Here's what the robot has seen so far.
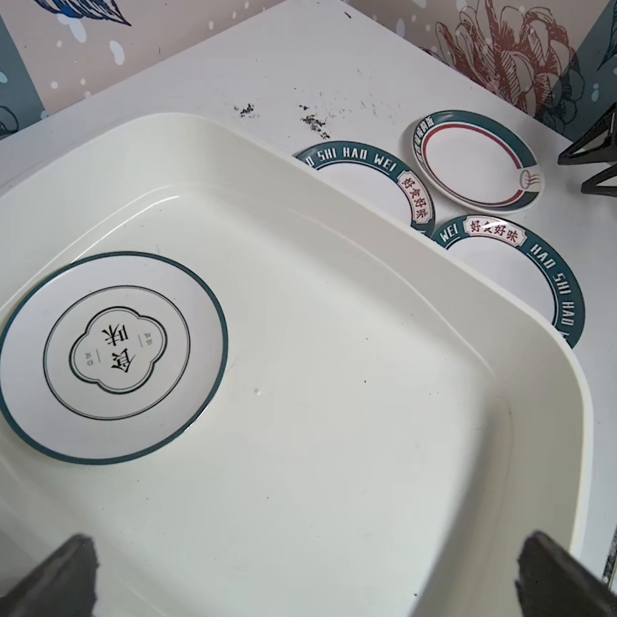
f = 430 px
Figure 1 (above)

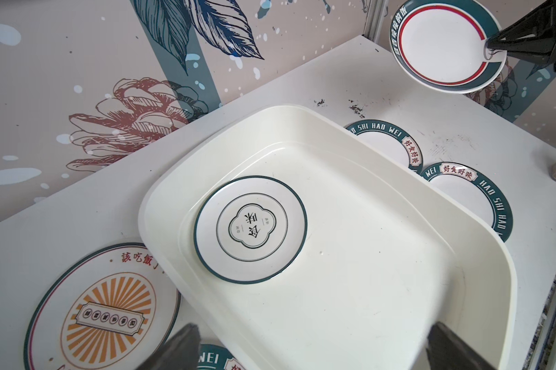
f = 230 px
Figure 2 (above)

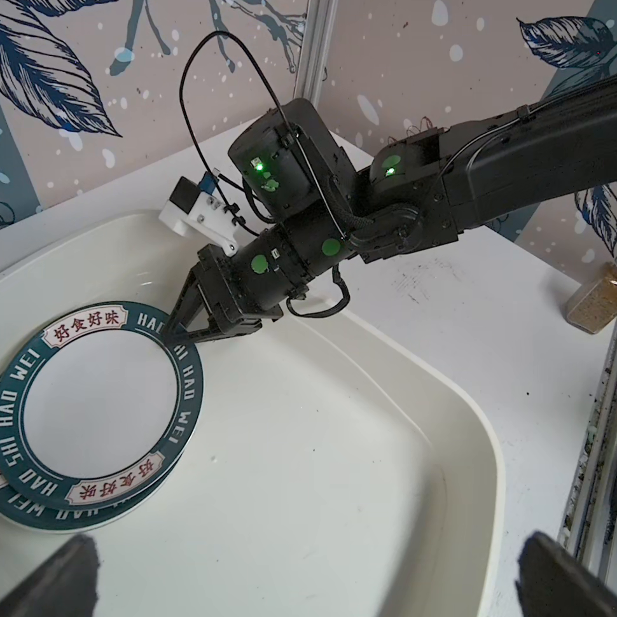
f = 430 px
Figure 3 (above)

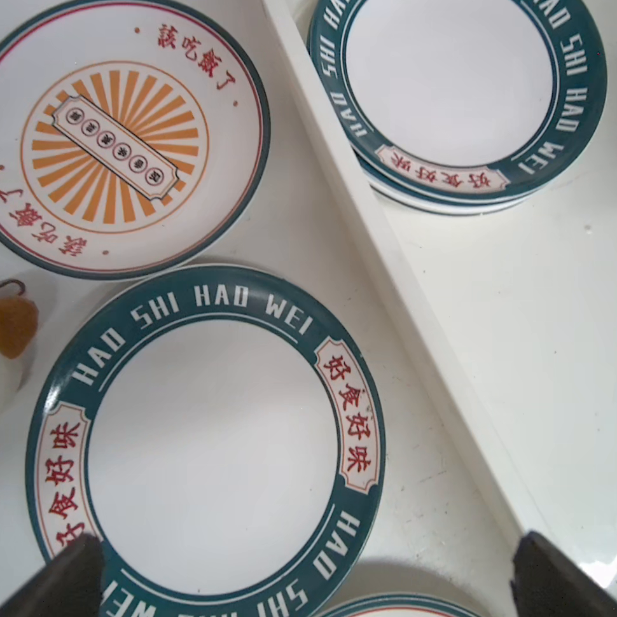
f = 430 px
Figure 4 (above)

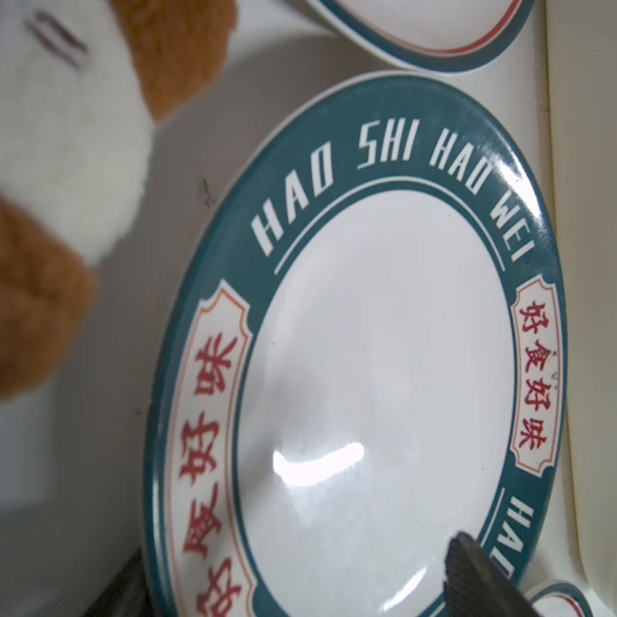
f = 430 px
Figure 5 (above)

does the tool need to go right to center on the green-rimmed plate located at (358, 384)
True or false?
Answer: True.
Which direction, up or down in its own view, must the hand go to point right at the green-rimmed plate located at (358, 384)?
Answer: Up.
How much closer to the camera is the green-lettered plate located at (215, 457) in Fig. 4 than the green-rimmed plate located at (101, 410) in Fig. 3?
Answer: 183 millimeters.
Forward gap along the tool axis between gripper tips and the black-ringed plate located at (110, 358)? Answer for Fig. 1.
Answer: 249 millimeters.
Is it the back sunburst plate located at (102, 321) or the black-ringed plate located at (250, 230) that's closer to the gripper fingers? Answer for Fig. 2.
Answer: The black-ringed plate.
